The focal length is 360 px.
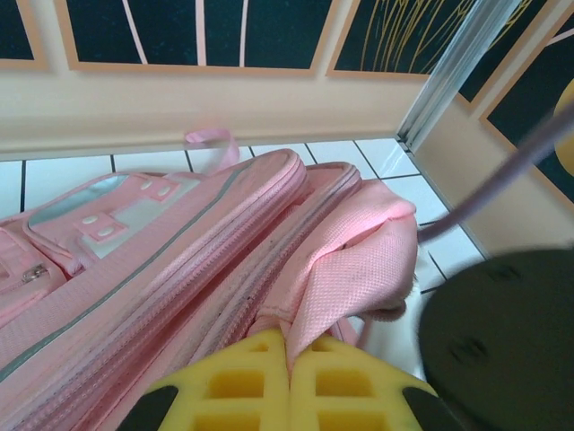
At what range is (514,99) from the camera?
1.824 ft

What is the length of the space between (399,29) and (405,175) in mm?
233

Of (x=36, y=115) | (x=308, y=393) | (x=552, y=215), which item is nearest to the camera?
(x=308, y=393)

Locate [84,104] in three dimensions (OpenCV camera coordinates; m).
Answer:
(-0.257, -0.145, 0.451)

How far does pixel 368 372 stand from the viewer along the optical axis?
6.9 cm

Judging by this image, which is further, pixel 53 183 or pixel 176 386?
pixel 53 183

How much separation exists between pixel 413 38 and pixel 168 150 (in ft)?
1.381

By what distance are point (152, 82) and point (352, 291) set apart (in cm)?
46.5

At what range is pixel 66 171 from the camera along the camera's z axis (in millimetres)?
445

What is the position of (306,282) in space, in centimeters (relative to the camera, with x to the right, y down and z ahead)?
(0.5, 1.6, 8.9)

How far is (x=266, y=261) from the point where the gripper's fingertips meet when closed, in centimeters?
2.5

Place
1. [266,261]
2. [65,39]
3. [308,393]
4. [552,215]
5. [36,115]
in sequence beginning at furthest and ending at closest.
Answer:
[552,215] > [36,115] > [65,39] > [266,261] > [308,393]

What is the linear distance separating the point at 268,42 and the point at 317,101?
142 millimetres

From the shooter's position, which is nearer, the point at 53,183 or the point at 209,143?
the point at 53,183

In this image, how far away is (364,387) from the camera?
6.9cm

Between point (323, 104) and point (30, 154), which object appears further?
point (323, 104)

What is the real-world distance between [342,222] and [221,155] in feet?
1.500

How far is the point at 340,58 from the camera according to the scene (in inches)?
21.32

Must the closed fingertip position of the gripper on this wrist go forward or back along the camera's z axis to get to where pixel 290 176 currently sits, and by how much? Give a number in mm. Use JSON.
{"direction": "forward", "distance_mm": 33}

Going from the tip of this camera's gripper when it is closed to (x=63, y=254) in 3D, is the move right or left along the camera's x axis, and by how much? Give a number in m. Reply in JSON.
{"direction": "left", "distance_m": 0.208}

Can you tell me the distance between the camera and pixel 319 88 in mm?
572

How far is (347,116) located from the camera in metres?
0.645

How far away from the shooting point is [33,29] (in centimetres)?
37.1

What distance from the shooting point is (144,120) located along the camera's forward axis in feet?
1.641

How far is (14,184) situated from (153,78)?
21.0 cm

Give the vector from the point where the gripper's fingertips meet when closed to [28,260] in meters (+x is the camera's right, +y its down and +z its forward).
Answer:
(-0.230, 0.004, 0.219)

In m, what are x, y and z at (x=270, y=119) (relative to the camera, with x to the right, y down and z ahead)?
(-0.025, -0.161, 0.585)
